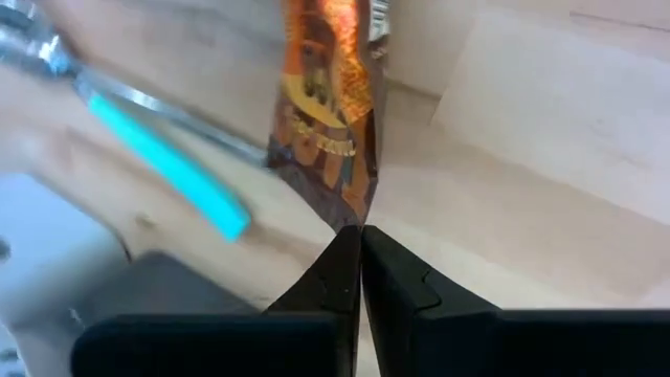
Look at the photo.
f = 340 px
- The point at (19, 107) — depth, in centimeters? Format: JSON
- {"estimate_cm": 24.5}
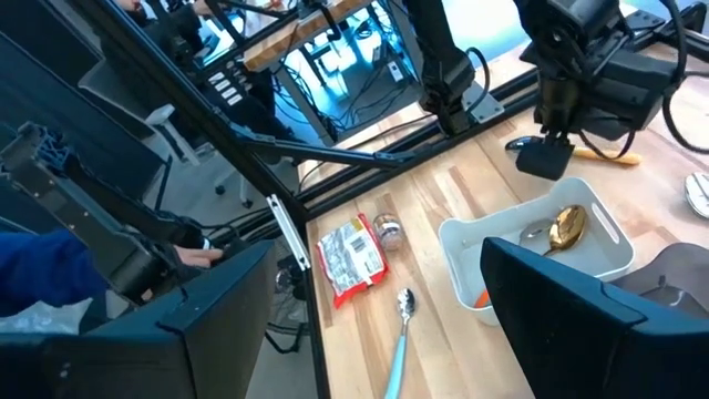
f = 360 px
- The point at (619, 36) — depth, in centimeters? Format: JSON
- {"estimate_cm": 37.8}
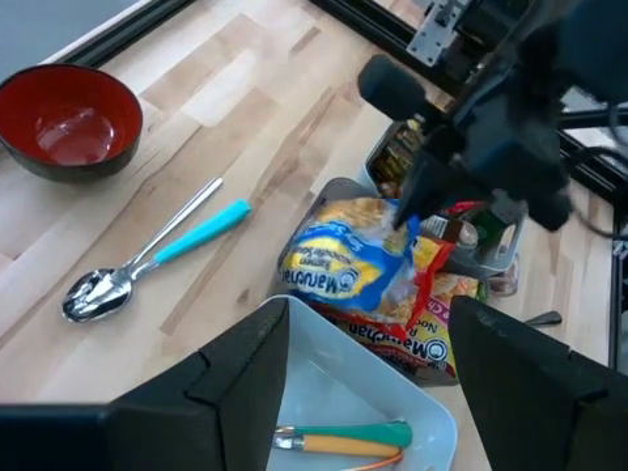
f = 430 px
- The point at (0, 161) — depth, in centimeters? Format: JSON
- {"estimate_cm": 40.1}
